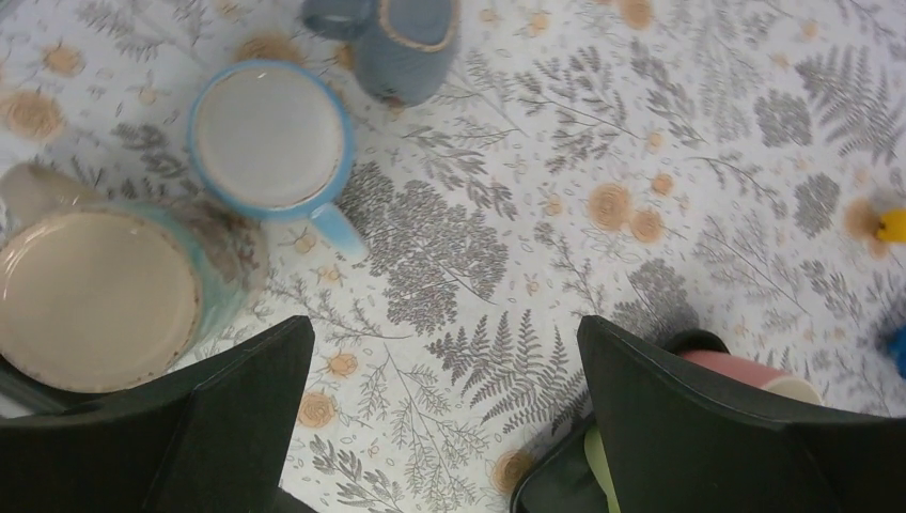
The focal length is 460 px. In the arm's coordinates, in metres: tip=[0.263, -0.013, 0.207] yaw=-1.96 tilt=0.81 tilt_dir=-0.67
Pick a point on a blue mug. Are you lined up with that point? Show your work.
Blue mug: pixel (269, 140)
Spot straight below the gripper: (378, 259)
Error right in the image ~ -0.064 m
Error up in the image ~ 0.071 m
Image right, in the arm's axes = (cos(yaw), sin(yaw)) = (cos(-1.96), sin(-1.96)) = (-0.379, -0.925)
Image up, in the arm's axes = (-sin(yaw), cos(yaw)) = (0.925, -0.379)
Move = error right * image right + error up * image up = -0.064 * (-0.379, -0.925) + 0.071 * (0.925, -0.379) = (0.090, 0.032) m
Goal = tip + move = (0.263, -0.013) + (0.090, 0.032) = (0.353, 0.019) m
Length of the move = sqrt(0.090**2 + 0.032**2) = 0.096 m
Lined up (within 0.02 m)? 0.096 >= 0.02, so no
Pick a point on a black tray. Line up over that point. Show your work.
Black tray: pixel (535, 486)
Spot straight below the gripper: (378, 259)
Error right in the image ~ 0.130 m
Error up in the image ~ -0.199 m
Image right, in the arm's axes = (cos(yaw), sin(yaw)) = (cos(-1.96), sin(-1.96)) = (-0.379, -0.925)
Image up, in the arm's axes = (-sin(yaw), cos(yaw)) = (0.925, -0.379)
Move = error right * image right + error up * image up = 0.130 * (-0.379, -0.925) + (-0.199) * (0.925, -0.379) = (-0.233, -0.045) m
Goal = tip + move = (0.263, -0.013) + (-0.233, -0.045) = (0.030, -0.058) m
Length of the move = sqrt((-0.233)**2 + (-0.045)**2) = 0.237 m
Lined up before the move (within 0.02 m)? 0.237 >= 0.02, so no
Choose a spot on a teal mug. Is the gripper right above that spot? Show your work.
Teal mug: pixel (100, 294)
Spot straight below the gripper: (378, 259)
Error right in the image ~ -0.121 m
Error up in the image ~ 0.005 m, ignoring height (the point only appears below the landing spot because of the viewpoint)
Image right, in the arm's axes = (cos(yaw), sin(yaw)) = (cos(-1.96), sin(-1.96)) = (-0.379, -0.925)
Image up, in the arm's axes = (-sin(yaw), cos(yaw)) = (0.925, -0.379)
Move = error right * image right + error up * image up = -0.121 * (-0.379, -0.925) + 0.005 * (0.925, -0.379) = (0.050, 0.110) m
Goal = tip + move = (0.263, -0.013) + (0.050, 0.110) = (0.313, 0.097) m
Length of the move = sqrt(0.050**2 + 0.110**2) = 0.121 m
Lined up (within 0.02 m)? 0.121 >= 0.02, so no
